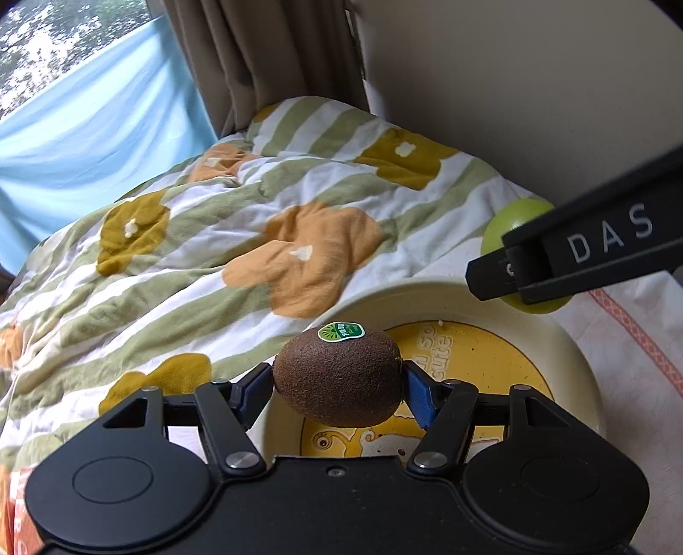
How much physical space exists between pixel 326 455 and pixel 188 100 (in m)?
1.307

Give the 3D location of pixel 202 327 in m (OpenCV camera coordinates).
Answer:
(-0.214, 0.050, 0.478)

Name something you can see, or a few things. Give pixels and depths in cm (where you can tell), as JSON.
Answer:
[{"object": "cream plate", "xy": [576, 350], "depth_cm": 15.0}, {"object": "beige wall", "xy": [512, 86], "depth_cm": 57.3}, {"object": "blue sheet", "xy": [86, 128]}, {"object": "brown kiwi", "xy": [340, 378], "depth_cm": 12.1}, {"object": "green fruit", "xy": [508, 226]}]

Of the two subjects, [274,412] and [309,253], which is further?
[309,253]

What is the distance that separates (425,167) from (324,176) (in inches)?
8.62

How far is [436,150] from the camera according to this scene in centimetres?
63.7

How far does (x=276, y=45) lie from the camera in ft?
2.547

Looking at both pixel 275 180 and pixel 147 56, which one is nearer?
pixel 275 180

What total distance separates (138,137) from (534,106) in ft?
4.353

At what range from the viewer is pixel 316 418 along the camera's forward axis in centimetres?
12.9

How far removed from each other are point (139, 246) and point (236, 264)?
286 millimetres

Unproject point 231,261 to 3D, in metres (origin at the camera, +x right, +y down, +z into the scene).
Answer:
(-0.194, -0.064, 0.565)

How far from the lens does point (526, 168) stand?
70.3 cm

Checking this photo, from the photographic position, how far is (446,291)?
0.202 metres

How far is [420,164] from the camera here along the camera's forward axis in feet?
2.098

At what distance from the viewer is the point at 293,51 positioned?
0.834m

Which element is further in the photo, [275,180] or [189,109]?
[189,109]

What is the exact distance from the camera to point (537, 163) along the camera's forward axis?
2.152 feet
